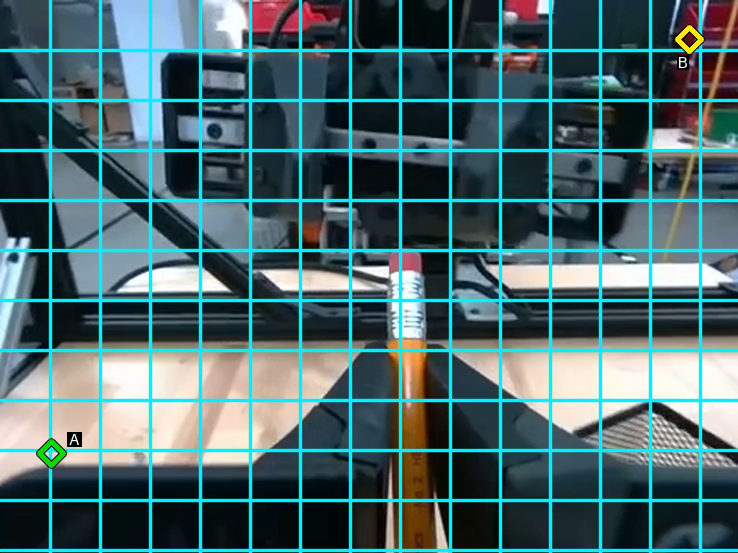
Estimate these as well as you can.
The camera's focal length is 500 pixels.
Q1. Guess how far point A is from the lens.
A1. 334 millimeters

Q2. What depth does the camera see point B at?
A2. 3638 millimeters

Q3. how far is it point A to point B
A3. 4553 millimeters

